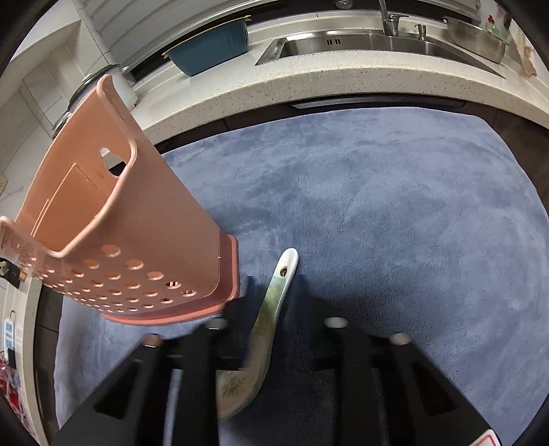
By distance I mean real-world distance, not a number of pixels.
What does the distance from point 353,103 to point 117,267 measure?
30.9cm

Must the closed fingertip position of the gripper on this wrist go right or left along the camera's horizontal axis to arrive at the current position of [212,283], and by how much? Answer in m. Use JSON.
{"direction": "left", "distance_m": 0.040}

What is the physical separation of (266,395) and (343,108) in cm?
31.8

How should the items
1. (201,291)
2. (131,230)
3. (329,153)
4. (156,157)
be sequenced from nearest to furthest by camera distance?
(131,230) → (156,157) → (201,291) → (329,153)

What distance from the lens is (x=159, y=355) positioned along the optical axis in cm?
6.1

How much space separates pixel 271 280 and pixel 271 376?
0.201 ft

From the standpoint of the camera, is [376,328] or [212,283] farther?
[212,283]

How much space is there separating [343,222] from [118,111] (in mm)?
148

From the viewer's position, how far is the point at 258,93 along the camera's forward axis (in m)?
0.248

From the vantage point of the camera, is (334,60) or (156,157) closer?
(156,157)

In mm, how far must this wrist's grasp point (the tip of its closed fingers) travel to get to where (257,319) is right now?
23

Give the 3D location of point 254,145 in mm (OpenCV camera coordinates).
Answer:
(-25, -98, 233)

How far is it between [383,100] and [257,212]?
23.9cm

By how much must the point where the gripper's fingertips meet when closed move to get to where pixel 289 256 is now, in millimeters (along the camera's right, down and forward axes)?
(8, -19, 11)

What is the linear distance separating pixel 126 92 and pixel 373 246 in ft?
2.829

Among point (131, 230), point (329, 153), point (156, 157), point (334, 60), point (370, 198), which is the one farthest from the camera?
point (334, 60)

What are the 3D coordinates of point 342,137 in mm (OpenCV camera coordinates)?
(68, -95, 195)

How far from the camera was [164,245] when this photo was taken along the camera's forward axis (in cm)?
8.6

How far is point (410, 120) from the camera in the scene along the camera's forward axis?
0.184 metres

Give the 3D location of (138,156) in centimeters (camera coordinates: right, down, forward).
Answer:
(-6.1, -3.3, 7.6)

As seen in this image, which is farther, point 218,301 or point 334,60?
point 334,60

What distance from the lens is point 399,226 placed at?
12.6 cm

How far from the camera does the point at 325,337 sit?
7.5 cm

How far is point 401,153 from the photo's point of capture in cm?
16.1

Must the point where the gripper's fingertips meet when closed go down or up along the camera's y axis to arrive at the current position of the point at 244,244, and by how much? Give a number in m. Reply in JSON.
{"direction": "up", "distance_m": 0.026}

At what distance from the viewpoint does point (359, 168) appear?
16.5 centimetres

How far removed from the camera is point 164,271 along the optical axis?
92 millimetres
